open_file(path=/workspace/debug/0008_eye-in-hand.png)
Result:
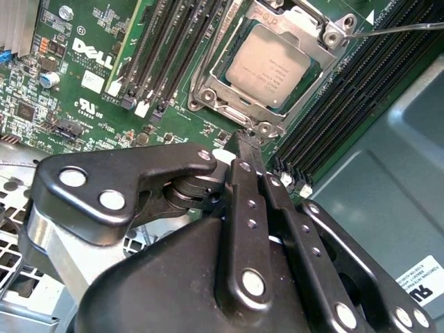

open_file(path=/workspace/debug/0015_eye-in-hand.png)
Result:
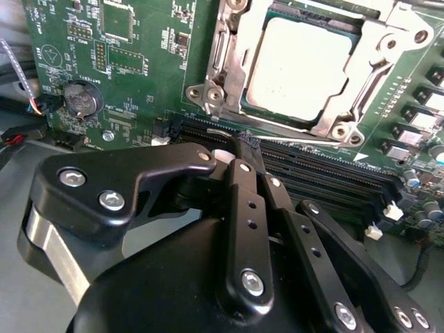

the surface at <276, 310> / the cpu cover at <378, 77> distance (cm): 11.5
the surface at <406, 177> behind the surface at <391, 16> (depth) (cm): 4.2
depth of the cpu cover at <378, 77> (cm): 12.8
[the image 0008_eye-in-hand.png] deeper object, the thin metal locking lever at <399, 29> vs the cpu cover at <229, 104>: cpu cover
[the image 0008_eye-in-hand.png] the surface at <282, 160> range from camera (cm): 21.1
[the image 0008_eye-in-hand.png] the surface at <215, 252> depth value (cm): 7.4
